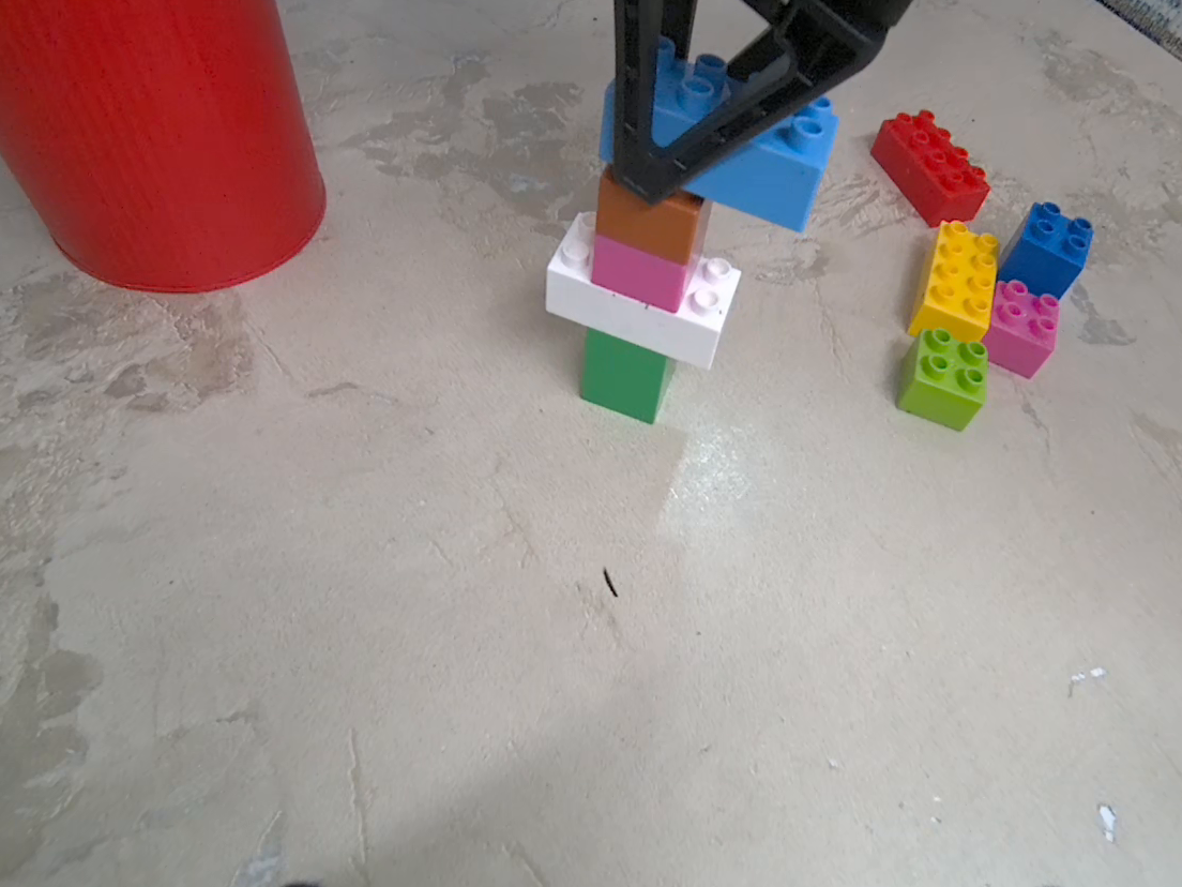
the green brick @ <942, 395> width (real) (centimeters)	3.7
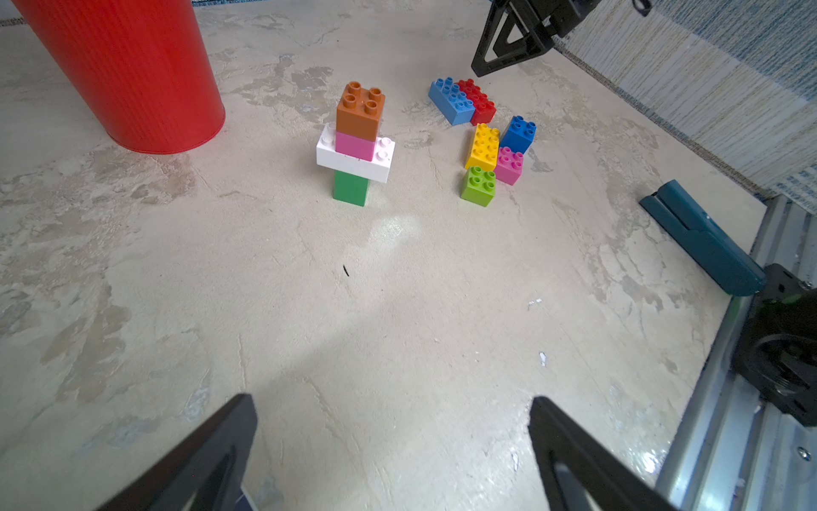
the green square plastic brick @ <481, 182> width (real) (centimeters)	3.5
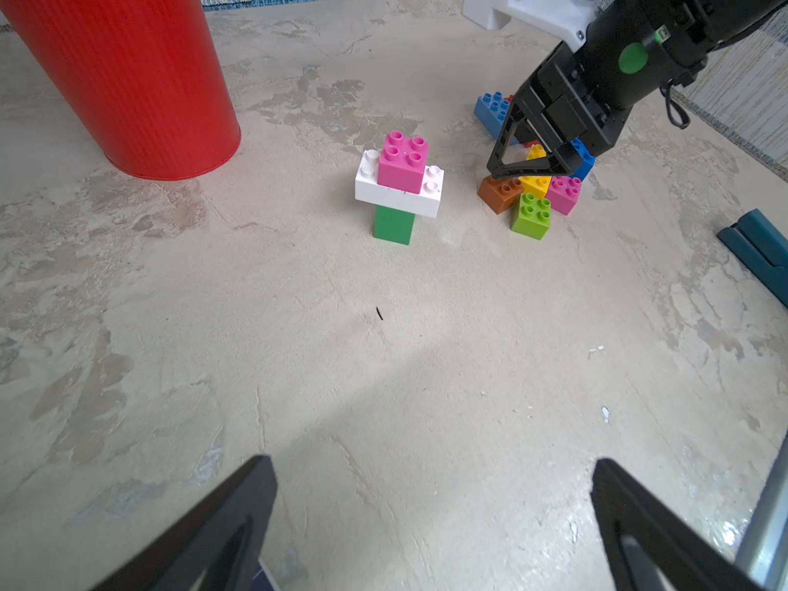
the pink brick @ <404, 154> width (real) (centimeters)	3.1
